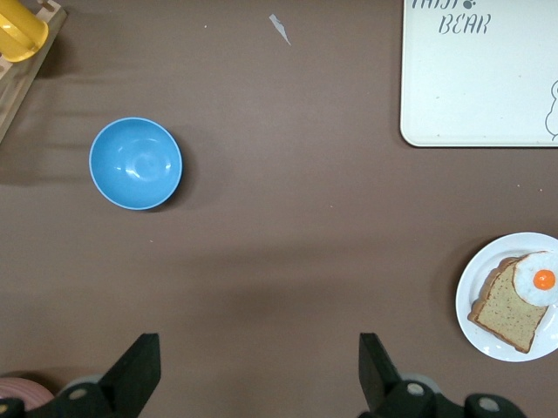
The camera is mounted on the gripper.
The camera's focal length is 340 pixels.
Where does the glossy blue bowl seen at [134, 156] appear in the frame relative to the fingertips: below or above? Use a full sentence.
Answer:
The glossy blue bowl seen at [134, 156] appears above the fingertips in the frame.
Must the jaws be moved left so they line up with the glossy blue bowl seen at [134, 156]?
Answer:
Yes.
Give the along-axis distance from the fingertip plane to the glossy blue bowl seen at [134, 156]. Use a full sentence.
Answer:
In the gripper's forward direction, the gap from the tips to the glossy blue bowl seen at [134, 156] measures 372 mm.
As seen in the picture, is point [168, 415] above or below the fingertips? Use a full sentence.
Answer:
In the picture, point [168, 415] is below the fingertips.
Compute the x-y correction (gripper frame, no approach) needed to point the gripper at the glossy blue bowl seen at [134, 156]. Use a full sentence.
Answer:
The sideways and vertical offset from the gripper's axis to the glossy blue bowl seen at [134, 156] is 220 mm left and 118 mm up.
